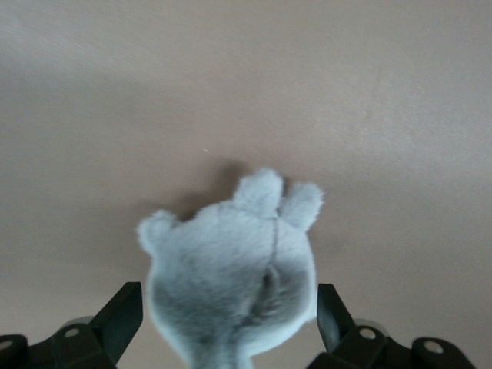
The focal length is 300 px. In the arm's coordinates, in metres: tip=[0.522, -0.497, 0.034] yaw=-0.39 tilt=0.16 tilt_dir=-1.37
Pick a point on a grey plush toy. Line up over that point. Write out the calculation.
Grey plush toy: pixel (231, 270)
Where the gripper would land: (229, 300)
Error right in the image ≈ 0.002 m
Error up in the image ≈ 0.028 m
Image right, in the arm's axes = (cos(yaw), sin(yaw)) = (cos(-0.39), sin(-0.39)) = (0.925, -0.380)
Image up, in the arm's axes = (-sin(yaw), cos(yaw)) = (0.380, 0.925)
Move = error right × image right + error up × image up = 0.002 × (0.925, -0.380) + 0.028 × (0.380, 0.925) = (0.012, 0.025) m
New position = tip + move = (0.522, -0.497) + (0.012, 0.025) = (0.534, -0.472) m
Distance to move = √(0.012² + 0.025²) = 0.028 m
Already lined up (within 0.02 m)? 0.028 ≥ 0.02, so no
